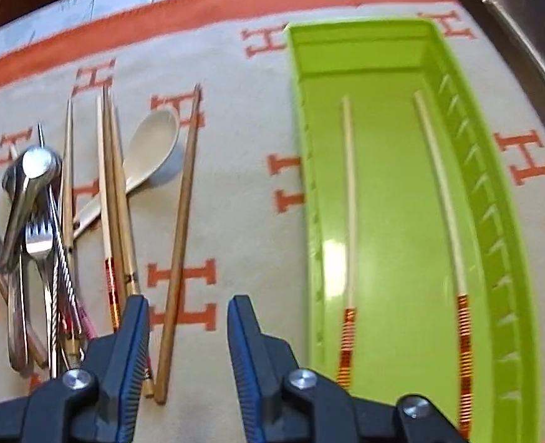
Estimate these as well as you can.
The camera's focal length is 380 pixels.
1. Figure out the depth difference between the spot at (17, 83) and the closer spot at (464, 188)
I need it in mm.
The spot at (17, 83) sits 116 mm further back.
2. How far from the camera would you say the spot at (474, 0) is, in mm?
731 mm from the camera.
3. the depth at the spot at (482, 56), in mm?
The camera is 282 mm from the spot at (482, 56).
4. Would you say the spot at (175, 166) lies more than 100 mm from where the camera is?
Yes
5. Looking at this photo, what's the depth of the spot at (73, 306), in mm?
214 mm from the camera.
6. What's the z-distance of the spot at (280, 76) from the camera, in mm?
292 mm, roughly.
